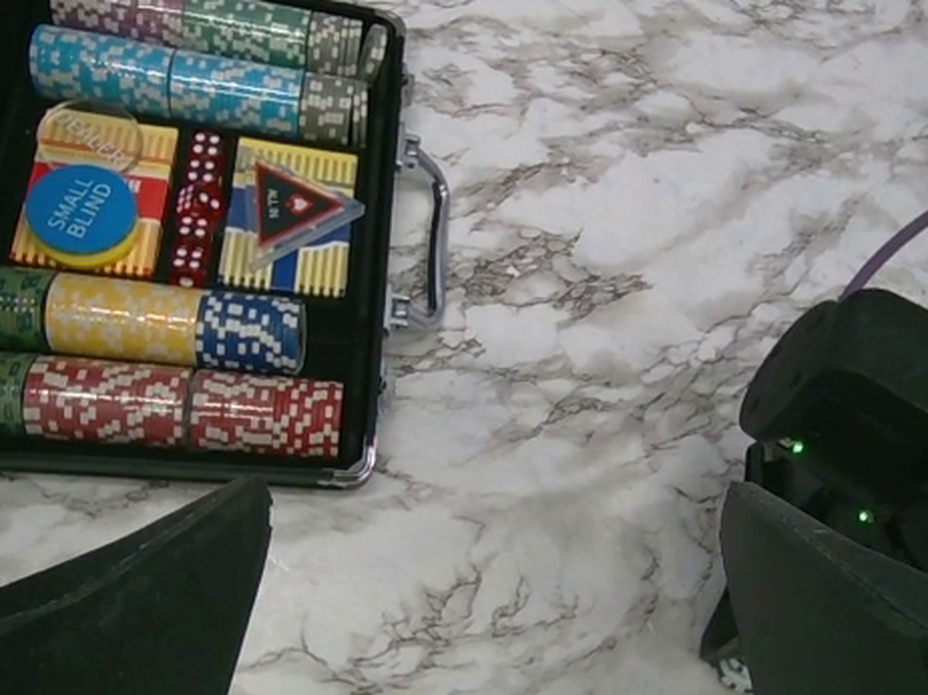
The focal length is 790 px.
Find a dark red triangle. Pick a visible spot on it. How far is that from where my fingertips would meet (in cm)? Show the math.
Where the fingertips would meet: at (493, 502), depth ~ 14.9 cm
Dark red triangle: at (298, 203), depth ~ 42.5 cm
Forward = object depth - fingertip depth = 42.5 - 14.9 = 27.6 cm
Right of the fingertips ~ -11.8 cm
Down from the fingertips ~ -12.7 cm
Distance = sqrt(forward**2 + right**2 + down**2) = sqrt(27.6**2 + (-11.8)**2 + (-12.7)**2) = 32.6 cm
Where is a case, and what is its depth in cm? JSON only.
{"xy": [384, 213], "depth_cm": 44.1}
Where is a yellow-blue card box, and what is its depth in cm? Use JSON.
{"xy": [292, 262], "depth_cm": 42.3}
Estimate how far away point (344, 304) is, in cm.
42.4
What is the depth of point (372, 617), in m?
0.40
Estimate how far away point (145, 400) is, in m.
0.36
